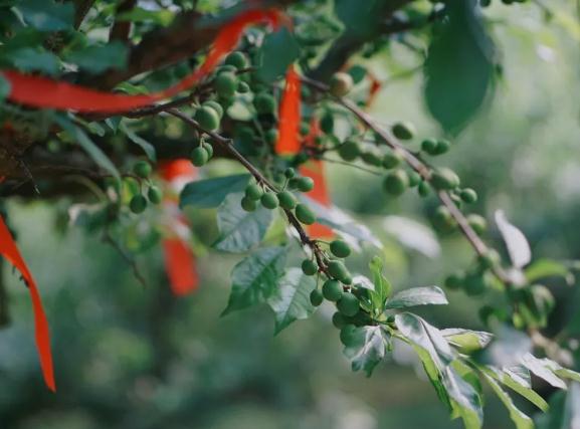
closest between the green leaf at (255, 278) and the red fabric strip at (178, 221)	The green leaf.
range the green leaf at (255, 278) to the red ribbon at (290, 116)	5.8in.
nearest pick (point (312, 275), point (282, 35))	Point (282, 35).
